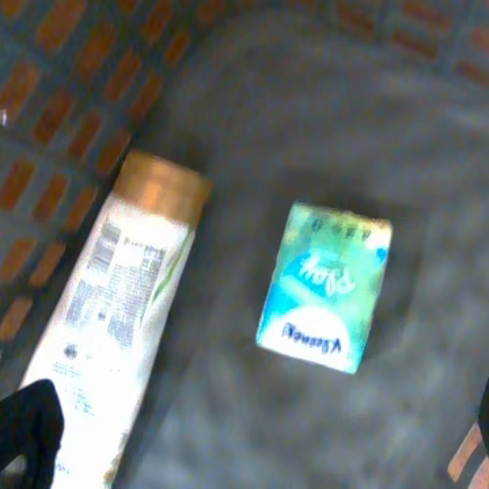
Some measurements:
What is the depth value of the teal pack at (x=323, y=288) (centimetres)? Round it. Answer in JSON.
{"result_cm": 22}
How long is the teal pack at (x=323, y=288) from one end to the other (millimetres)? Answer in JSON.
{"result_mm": 77}
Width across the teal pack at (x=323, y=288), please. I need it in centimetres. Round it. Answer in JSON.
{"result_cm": 5}
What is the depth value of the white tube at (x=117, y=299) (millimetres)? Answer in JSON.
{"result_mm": 227}
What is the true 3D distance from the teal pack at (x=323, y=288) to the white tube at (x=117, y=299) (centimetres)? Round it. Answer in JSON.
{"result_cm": 11}
